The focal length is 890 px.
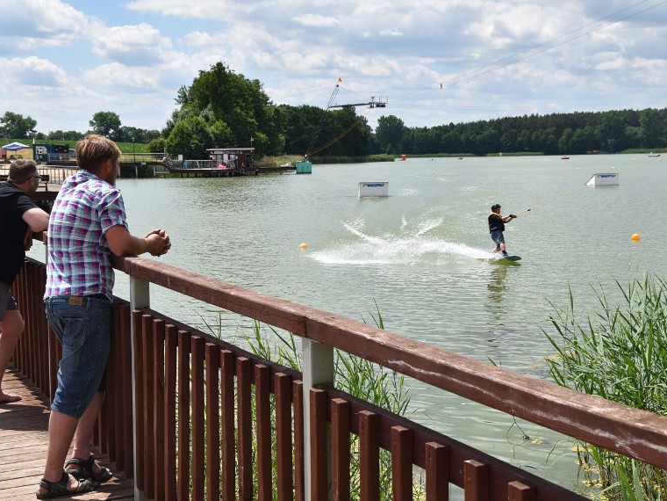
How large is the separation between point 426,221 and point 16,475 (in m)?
42.2

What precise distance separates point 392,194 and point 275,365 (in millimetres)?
69482

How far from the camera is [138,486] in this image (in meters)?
4.23

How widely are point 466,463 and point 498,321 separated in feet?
50.0

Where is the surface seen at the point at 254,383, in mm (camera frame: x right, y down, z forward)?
(-284, 482, 3227)

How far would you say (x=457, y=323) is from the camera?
17.0 m

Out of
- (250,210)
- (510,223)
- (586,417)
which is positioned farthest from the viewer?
(250,210)

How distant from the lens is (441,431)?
954 cm

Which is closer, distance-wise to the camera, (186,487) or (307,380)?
(307,380)

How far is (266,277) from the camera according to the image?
24942mm

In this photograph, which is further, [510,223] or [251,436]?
[510,223]

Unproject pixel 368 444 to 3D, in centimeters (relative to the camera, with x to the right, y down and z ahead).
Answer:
(10, 56, 257)

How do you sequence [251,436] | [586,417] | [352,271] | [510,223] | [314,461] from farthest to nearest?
1. [510,223]
2. [352,271]
3. [251,436]
4. [314,461]
5. [586,417]

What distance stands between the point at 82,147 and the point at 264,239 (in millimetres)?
32761

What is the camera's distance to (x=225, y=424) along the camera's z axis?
3.47 metres

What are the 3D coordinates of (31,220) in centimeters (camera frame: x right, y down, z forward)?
(-169, -17, 497)

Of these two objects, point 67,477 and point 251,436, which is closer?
point 251,436

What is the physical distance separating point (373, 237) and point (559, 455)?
98.0ft

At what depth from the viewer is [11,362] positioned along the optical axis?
23.2ft

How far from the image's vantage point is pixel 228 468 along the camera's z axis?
3.48 metres

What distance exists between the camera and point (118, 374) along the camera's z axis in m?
4.44

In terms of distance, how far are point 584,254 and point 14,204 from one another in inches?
1058

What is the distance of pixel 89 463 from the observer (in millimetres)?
4426
